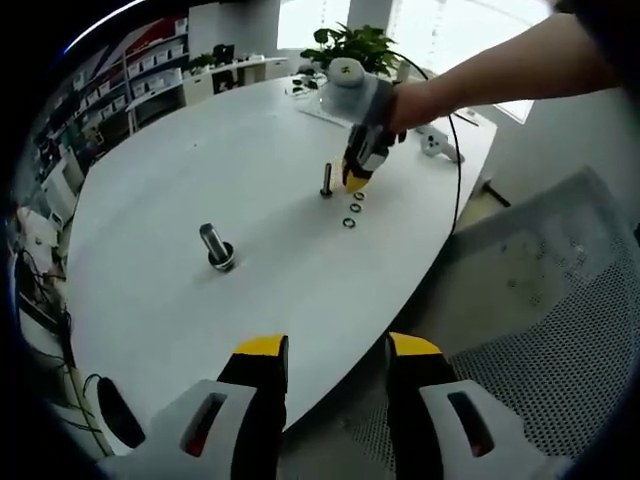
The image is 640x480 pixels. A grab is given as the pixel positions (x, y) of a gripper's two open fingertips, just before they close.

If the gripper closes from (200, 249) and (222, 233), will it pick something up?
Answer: Yes

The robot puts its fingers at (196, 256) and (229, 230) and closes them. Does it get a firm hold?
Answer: Yes

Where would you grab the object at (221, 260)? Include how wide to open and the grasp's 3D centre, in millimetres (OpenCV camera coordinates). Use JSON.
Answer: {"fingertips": [[210, 268], [219, 226]], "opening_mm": 61, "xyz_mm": [-140, 3, 222]}

